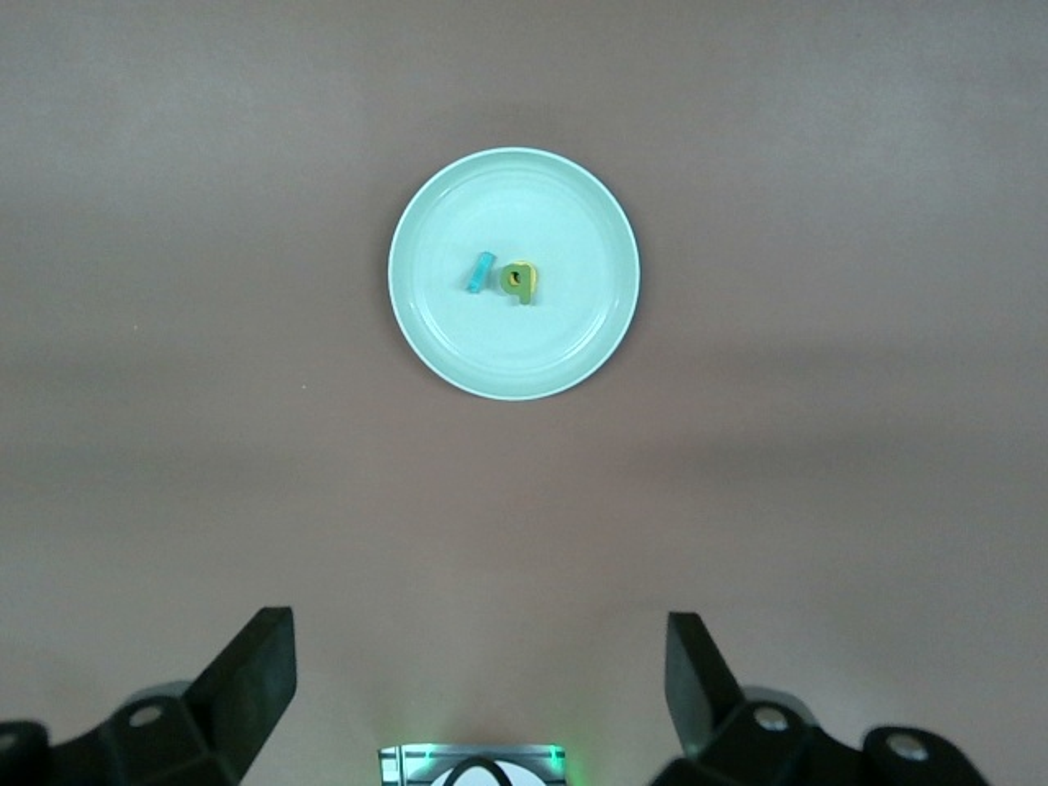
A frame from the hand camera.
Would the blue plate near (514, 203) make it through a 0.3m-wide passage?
yep

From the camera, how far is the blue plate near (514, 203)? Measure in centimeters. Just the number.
50.3

